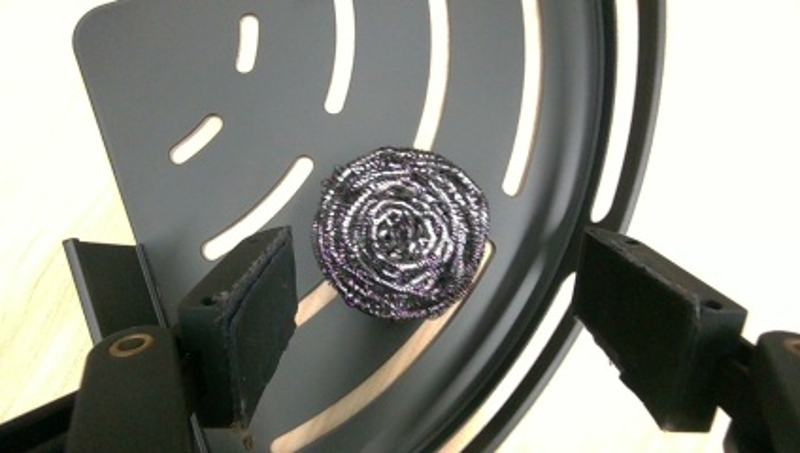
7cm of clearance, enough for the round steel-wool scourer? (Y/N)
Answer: Y
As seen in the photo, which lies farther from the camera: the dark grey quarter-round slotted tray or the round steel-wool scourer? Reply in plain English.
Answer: Looks like the dark grey quarter-round slotted tray.
